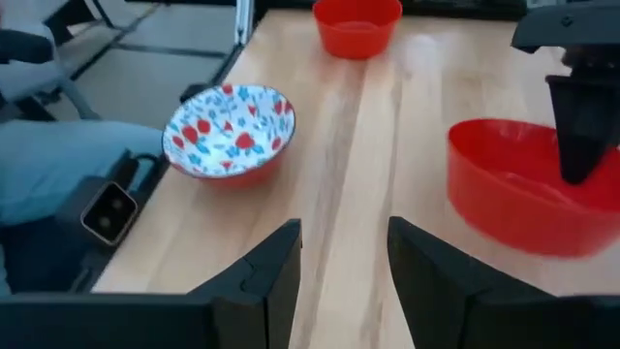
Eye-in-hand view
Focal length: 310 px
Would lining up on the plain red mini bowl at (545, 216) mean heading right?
yes
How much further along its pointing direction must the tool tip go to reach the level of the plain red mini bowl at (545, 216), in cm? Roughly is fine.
5 centimeters
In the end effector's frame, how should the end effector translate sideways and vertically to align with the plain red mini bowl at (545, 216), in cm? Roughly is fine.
11 centimeters to the right, then 2 centimeters down
